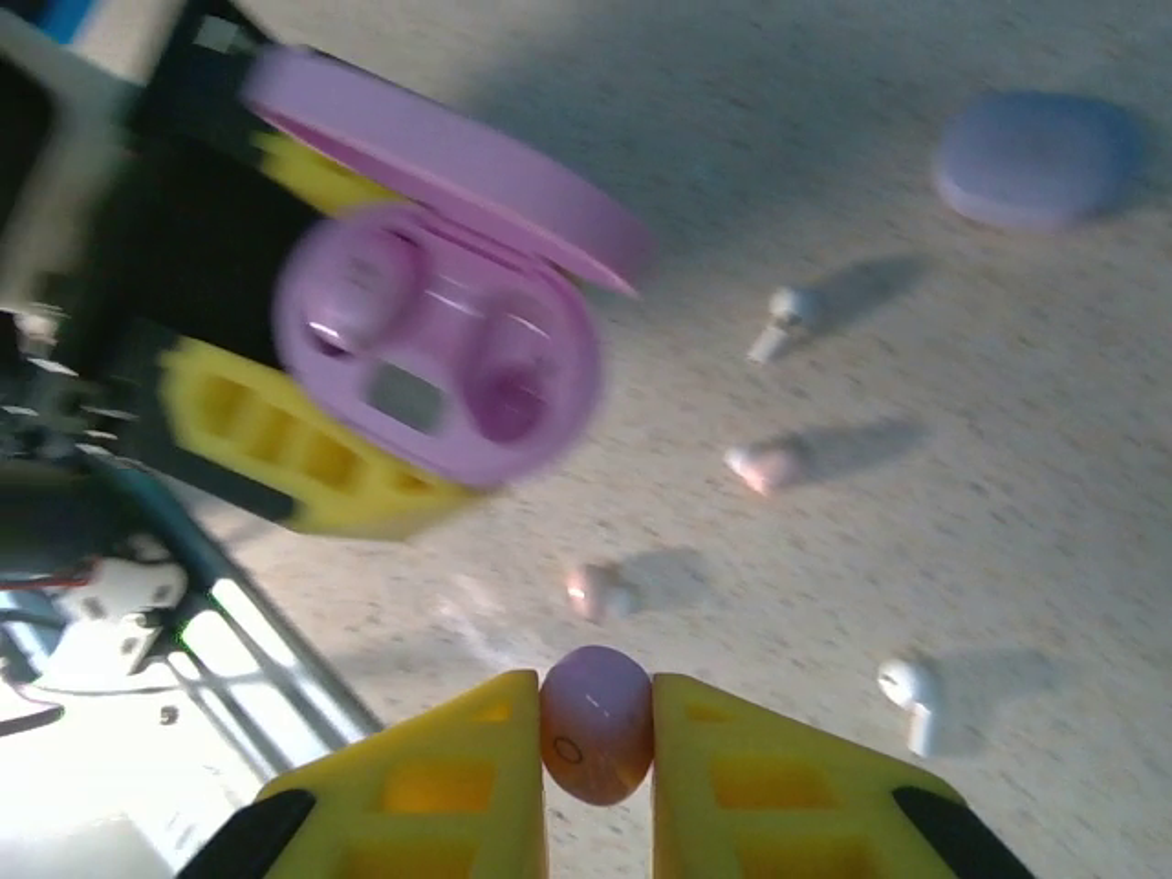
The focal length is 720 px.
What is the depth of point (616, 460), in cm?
30.1
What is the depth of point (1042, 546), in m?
0.240
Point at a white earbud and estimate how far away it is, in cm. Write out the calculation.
Location: (909, 682)
Edges: (898, 659), (933, 736)
Size in the image = sqrt((933 - 898)^2 + (736 - 659)^2) = 85 px
Real size ≈ 2.7 cm
Distance from the camera = focal length * real size / size in the image = 720 * 2.7 / 85 = 22.9 cm
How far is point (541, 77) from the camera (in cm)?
34.3
